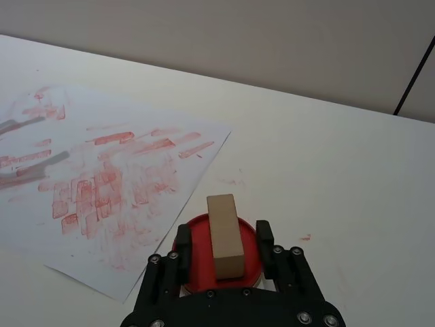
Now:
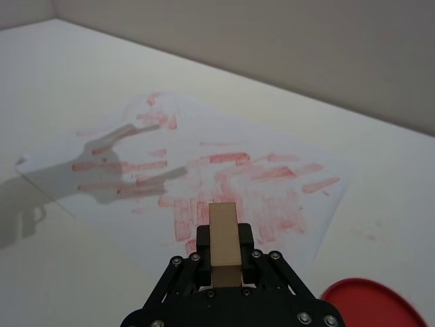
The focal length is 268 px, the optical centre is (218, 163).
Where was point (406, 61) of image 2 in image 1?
[266, 33]
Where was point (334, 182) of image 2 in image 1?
[208, 145]
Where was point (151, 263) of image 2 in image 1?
[25, 242]
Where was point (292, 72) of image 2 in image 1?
[180, 53]
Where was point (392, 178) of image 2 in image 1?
[260, 135]
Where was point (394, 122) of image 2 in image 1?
[271, 88]
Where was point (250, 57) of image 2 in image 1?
[140, 43]
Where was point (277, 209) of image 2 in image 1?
[154, 176]
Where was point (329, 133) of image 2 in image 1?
[211, 104]
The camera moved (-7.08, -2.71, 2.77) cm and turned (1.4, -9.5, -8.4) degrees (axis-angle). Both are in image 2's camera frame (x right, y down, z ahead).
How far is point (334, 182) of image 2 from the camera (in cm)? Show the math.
Same point in image 1: (208, 145)
Lens distortion: small
Corrected for the turn = (208, 145) rotated by (-1.4, 9.5, 8.4) degrees = (255, 153)
Parallax in x = 255 − 334 = -79 px
Pixels from centre = 255 − 218 = 37 px
Depth = (focal length × move right − pixels from centre × move ahead) ÷ parallax = (268 × (-7.08) − 37 × 2.77) ÷ (-79) = (-1897.44 − 102.49) ÷ (-79) = -1999.93 ÷ (-79) = 25.3 cm
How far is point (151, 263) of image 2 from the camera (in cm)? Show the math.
Same point in image 1: (25, 242)
Lens distortion: small
Corrected for the turn = (25, 242) rotated by (-1.4, 9.5, 8.4) degrees = (76, 218)
Parallax in x = 76 − 151 = -75 px
Pixels from centre = 76 − 218 = -142 px
Depth = (focal length × move right − pixels from centre × move ahead) ÷ parallax = (268 × (-7.08) − (-142) × 2.77) ÷ (-75) = (-1897.44 − (-393.34)) ÷ (-75) = -1504.1 ÷ (-75) = 20.1 cm
